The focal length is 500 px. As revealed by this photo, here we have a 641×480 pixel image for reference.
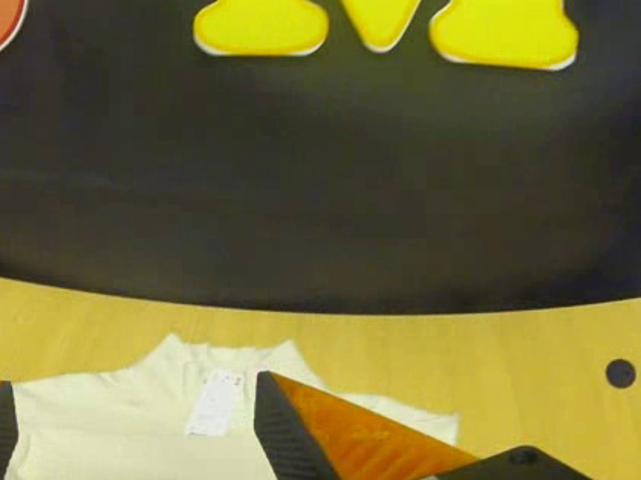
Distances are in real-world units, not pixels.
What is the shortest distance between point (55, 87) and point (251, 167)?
0.229 meters

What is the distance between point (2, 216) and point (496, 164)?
23.73 inches

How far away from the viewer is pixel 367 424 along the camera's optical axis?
12.9 centimetres

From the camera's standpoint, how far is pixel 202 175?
0.506m

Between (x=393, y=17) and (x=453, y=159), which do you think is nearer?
(x=393, y=17)

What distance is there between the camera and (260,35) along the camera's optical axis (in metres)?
0.407

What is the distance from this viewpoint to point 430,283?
2.064 feet

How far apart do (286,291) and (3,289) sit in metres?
0.405

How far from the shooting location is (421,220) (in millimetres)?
555

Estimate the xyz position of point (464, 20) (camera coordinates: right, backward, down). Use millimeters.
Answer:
(148, -400, -211)

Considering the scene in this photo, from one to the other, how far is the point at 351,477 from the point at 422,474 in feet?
0.055

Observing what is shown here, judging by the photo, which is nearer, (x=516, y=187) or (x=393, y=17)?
(x=393, y=17)

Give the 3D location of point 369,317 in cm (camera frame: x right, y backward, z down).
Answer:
(7.0, -65.2, 11.5)

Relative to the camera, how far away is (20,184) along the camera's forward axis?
503mm

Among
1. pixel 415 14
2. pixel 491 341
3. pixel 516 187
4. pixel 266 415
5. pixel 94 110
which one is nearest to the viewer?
pixel 266 415

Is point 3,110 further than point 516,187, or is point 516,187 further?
point 516,187

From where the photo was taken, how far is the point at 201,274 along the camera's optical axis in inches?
23.90

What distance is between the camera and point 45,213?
535 millimetres

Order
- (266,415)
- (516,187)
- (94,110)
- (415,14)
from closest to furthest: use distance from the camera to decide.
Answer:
1. (266,415)
2. (415,14)
3. (94,110)
4. (516,187)

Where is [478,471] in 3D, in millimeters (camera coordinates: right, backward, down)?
(39, -93, 56)

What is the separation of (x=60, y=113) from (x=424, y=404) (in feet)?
1.789

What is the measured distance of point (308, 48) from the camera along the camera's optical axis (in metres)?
0.417

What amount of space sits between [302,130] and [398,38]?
0.456 ft
